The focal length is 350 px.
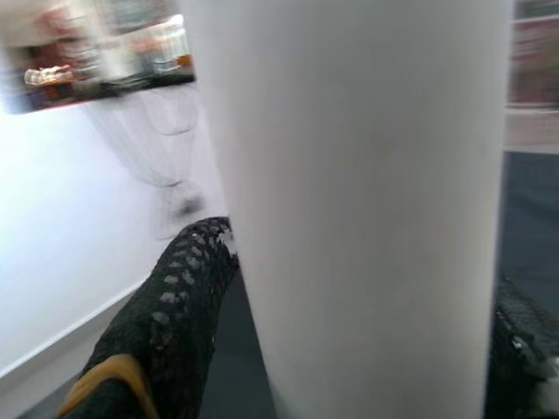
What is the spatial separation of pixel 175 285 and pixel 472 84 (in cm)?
5.7

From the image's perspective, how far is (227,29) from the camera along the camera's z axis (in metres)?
0.043

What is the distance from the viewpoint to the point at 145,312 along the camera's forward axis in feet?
0.196

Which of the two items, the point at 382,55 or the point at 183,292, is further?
the point at 183,292

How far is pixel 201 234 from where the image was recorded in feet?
0.257

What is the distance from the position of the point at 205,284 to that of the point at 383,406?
3.8 centimetres

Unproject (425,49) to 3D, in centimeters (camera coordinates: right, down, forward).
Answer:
(1.7, -1.8, 4.1)

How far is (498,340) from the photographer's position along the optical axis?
6.2cm

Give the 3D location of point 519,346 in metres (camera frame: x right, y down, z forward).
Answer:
(0.040, 0.024, 0.059)

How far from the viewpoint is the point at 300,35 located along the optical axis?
0.134ft

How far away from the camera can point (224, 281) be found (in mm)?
79

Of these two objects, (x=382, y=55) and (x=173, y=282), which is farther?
(x=173, y=282)

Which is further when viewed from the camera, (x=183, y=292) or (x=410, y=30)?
(x=183, y=292)

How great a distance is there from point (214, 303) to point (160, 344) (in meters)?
0.015

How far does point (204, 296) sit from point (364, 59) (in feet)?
0.164

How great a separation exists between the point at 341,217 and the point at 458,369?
0.110ft

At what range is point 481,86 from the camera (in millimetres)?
44

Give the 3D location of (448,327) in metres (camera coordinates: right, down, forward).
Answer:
(0.025, 0.019, 0.053)

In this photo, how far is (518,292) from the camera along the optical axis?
0.068 meters

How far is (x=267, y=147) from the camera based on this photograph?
47mm
